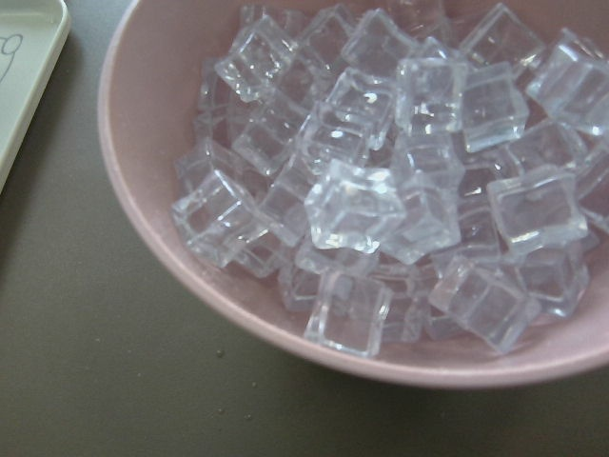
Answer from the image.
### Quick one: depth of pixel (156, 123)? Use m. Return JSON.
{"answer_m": 0.158}

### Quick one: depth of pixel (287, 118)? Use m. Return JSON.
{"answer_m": 0.178}

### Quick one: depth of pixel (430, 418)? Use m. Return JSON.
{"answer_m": 0.181}

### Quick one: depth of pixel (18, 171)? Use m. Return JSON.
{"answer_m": 0.245}

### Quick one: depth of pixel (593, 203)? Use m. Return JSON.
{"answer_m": 0.156}

